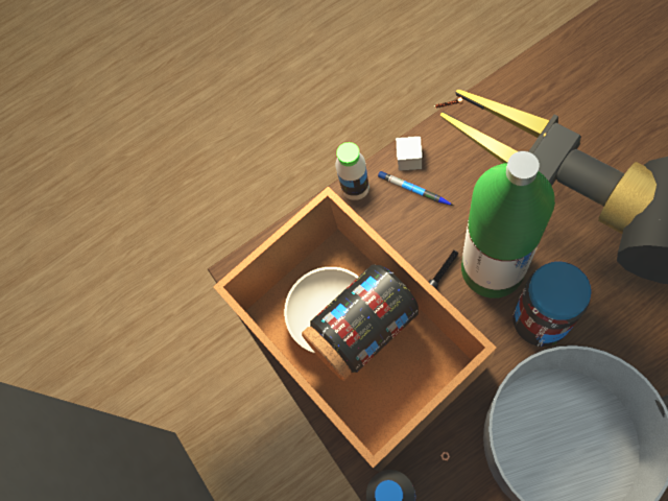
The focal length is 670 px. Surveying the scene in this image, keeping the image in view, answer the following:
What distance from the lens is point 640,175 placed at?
0.734 meters

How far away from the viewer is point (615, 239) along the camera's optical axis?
0.940m

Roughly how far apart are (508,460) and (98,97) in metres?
1.589

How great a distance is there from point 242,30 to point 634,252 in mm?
1521

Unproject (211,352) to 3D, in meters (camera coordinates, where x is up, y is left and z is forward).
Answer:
(-0.248, 0.299, 1.632)

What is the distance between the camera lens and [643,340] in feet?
2.910

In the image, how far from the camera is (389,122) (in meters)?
1.797

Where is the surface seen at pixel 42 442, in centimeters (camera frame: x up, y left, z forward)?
(-26.4, 40.1, 92.1)

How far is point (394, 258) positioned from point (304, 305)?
0.172 m

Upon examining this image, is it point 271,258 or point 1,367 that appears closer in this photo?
point 271,258

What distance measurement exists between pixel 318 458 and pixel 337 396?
66.5 centimetres

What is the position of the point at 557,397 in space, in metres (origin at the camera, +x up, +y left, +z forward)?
(-0.191, -0.291, 0.871)

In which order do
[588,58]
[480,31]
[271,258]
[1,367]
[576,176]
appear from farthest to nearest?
[480,31]
[1,367]
[588,58]
[271,258]
[576,176]

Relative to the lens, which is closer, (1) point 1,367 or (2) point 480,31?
(1) point 1,367

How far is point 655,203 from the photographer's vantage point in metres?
0.715

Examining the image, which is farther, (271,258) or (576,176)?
(271,258)

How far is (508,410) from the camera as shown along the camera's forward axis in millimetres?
873

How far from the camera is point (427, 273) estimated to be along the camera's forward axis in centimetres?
95.6

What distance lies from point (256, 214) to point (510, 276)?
1007 mm

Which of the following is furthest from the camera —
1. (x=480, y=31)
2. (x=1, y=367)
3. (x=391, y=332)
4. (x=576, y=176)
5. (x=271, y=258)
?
(x=480, y=31)

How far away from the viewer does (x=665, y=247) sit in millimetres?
690

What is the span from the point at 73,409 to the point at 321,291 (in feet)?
1.568

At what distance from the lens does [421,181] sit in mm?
1009
